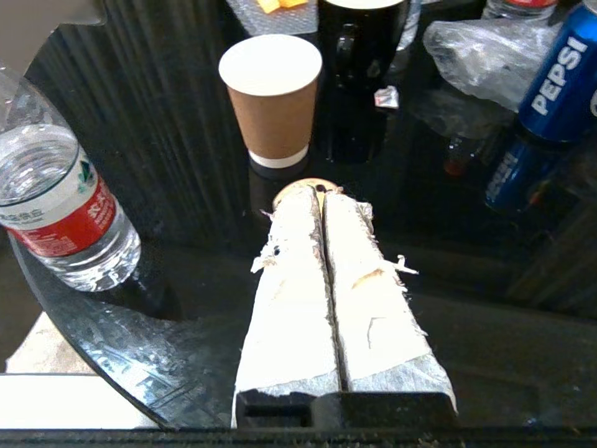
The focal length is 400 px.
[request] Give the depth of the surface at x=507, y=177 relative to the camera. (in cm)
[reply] 35.9 cm
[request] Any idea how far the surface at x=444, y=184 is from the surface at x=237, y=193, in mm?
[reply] 184 mm
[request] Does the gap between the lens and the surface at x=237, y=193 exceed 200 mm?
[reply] yes
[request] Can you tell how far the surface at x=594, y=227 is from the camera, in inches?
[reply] 12.8 in
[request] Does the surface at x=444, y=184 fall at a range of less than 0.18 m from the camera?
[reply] no
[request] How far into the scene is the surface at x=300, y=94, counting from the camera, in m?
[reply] 0.304 m
